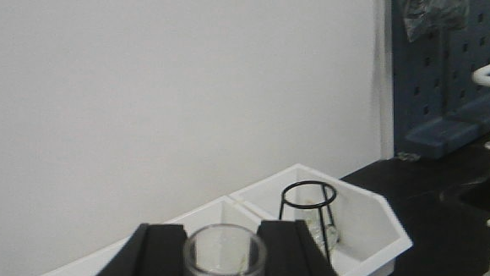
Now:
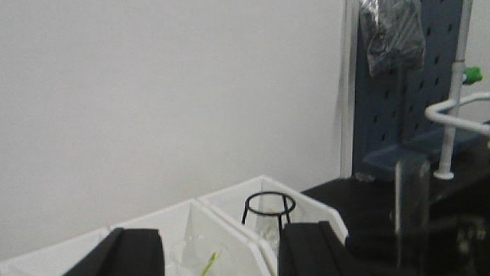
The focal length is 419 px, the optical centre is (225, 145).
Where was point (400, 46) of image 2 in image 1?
[441, 5]
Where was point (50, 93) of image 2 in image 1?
[60, 96]
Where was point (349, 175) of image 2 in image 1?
[391, 156]
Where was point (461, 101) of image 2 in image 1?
out of view
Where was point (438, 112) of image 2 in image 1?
[488, 75]
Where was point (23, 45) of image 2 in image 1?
[25, 47]
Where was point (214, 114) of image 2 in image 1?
[238, 102]
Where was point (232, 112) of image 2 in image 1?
[258, 98]
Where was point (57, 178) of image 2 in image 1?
[77, 186]
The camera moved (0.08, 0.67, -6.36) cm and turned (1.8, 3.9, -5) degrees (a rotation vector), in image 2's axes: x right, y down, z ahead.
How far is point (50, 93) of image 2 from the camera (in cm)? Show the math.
Match in image 1: (60, 96)
Lens distortion: small
Without the rotation = (60, 96) rotated by (-1.8, -3.9, 5) degrees = (31, 92)
Parallax in x = 31 - 50 = -19 px
Pixels from centre = 31 - 225 = -194 px
Depth = (focal length * move right - pixels from centre * move ahead) / parallax = (419 * 0.08 - (-194) * (-6.36)) / (-19) = (33.52 - 1233.84) / (-19) = -1200.32 / (-19) = 63.2 cm
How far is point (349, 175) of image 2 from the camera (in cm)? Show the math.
Match in image 1: (391, 156)
Lens distortion: small
Without the rotation = (391, 156) rotated by (-1.8, -3.9, 5) degrees = (357, 182)
Parallax in x = 357 - 349 = 8 px, too small to triangulate
Estimated depth ≈ 106.0 cm
